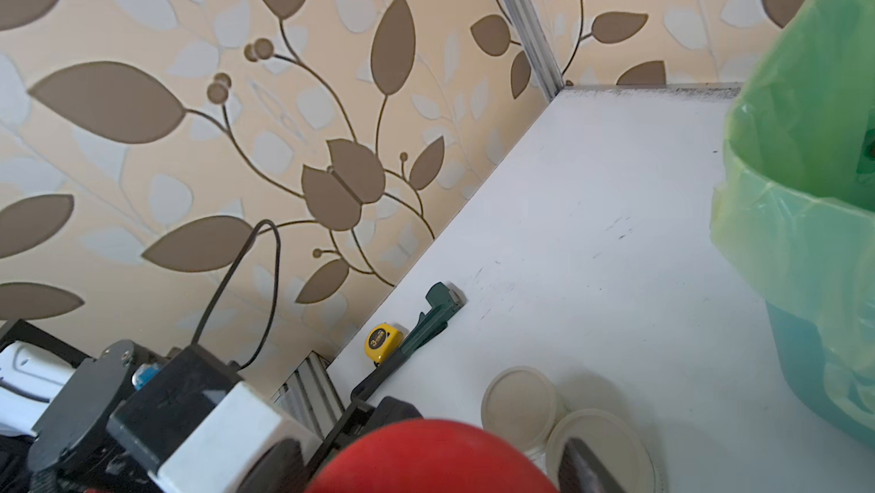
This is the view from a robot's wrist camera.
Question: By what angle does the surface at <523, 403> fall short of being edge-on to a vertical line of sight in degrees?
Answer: Approximately 87°.

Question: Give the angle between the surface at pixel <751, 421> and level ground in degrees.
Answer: Approximately 0°.

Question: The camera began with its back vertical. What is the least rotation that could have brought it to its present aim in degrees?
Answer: Approximately 36°.

